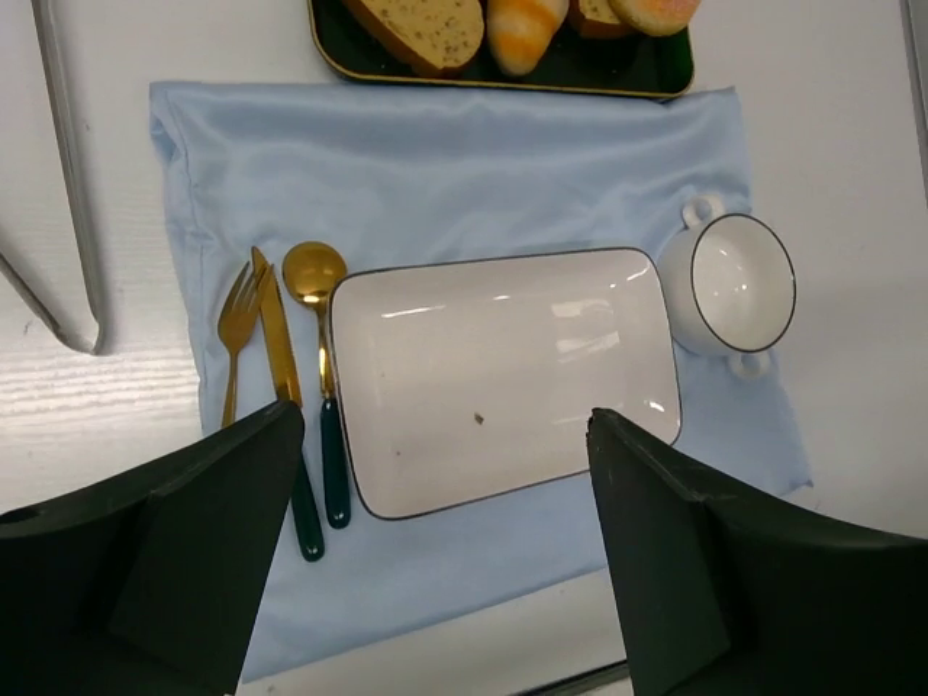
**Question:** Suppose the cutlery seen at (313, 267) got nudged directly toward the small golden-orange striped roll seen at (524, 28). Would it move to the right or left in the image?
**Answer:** right

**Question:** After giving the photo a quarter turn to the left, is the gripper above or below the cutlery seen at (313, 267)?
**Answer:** above

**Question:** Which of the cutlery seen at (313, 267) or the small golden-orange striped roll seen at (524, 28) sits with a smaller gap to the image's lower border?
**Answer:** the cutlery

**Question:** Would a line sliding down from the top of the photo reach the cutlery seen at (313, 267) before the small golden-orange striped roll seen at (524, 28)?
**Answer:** no

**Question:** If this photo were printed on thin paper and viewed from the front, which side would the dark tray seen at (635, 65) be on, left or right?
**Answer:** right

